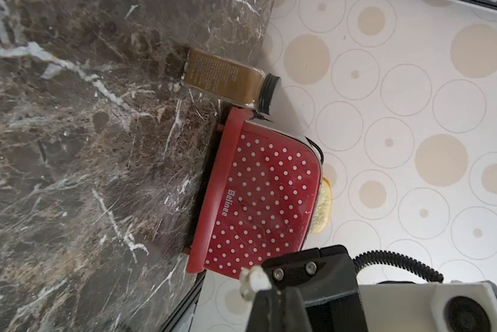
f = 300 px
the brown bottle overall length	10.2 cm
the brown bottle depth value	32.6 cm
